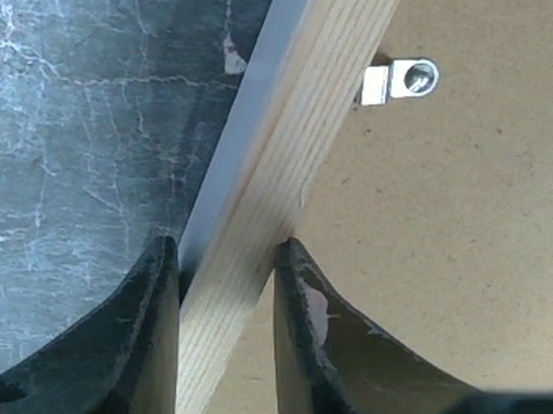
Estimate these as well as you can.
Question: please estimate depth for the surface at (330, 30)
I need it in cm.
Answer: Close to 11.4 cm.

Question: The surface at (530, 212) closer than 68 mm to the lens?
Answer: no

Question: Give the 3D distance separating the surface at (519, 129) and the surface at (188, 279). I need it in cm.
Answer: It comes to 7.3 cm.

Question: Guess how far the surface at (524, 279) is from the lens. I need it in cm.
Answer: The camera is 16.6 cm from the surface at (524, 279).

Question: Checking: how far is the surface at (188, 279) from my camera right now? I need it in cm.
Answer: Estimated at 14.2 cm.

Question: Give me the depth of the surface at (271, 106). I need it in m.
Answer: Close to 0.122 m.

